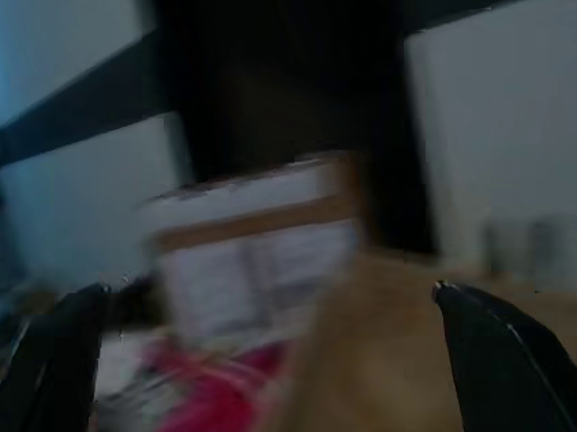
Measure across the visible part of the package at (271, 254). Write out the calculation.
Real span ≈ 22.1 cm
Opposite edges: (162, 282), (362, 232)
Span in pixels = √((362 − 162)² + (282 − 232)²) = 206 px
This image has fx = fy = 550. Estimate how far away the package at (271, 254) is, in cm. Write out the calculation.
Distance = focal length × real span ÷ span in pixels = 550 × 22.1 ÷ 206 = 59.0 cm
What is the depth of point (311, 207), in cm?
55.0
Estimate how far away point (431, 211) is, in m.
0.883
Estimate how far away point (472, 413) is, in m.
0.093
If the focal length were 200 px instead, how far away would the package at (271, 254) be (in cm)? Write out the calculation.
Distance = focal length × real span ÷ span in pixels = 200 × 22.1 ÷ 206 = 21.5 cm
